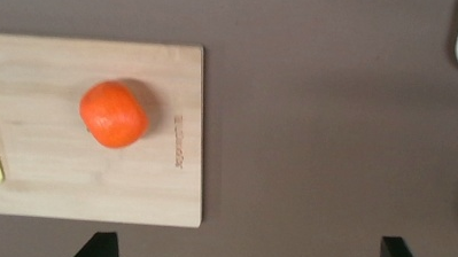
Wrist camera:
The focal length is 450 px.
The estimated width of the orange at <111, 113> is 0.055 meters.
